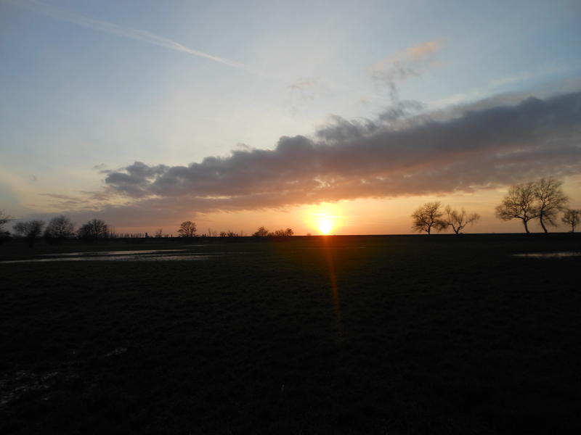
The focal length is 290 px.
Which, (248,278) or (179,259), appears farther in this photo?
(179,259)

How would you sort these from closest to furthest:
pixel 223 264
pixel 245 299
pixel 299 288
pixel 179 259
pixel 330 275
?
pixel 245 299 → pixel 299 288 → pixel 330 275 → pixel 223 264 → pixel 179 259

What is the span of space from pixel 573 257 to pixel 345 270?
87.3 feet

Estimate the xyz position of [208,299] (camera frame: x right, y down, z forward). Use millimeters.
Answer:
(-5425, 5377, 18797)

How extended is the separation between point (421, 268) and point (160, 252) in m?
52.3

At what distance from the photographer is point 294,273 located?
28656 mm

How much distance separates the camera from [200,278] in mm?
25422

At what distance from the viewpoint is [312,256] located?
4878 centimetres

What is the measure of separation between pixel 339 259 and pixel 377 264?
7.99m

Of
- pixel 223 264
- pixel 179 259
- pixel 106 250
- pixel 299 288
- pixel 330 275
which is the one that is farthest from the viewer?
pixel 106 250

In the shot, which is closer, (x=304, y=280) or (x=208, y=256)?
(x=304, y=280)

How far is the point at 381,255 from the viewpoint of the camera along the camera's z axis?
46.4 metres

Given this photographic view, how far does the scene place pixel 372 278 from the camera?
81.6 feet

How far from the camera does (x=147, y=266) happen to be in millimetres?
33688

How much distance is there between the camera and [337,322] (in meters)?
14.1

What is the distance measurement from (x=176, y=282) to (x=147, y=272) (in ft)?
21.0

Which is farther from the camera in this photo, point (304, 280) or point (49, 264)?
point (49, 264)

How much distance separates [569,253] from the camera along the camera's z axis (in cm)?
3828

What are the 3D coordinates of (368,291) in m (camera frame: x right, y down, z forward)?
(5.56, 5.25, 20.34)

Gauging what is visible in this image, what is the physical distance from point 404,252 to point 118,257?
49400 mm

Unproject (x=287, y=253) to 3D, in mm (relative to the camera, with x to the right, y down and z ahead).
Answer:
(-506, 7151, 56812)

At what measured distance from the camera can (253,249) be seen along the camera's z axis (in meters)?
74.2

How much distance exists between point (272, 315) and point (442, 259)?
29.1 metres
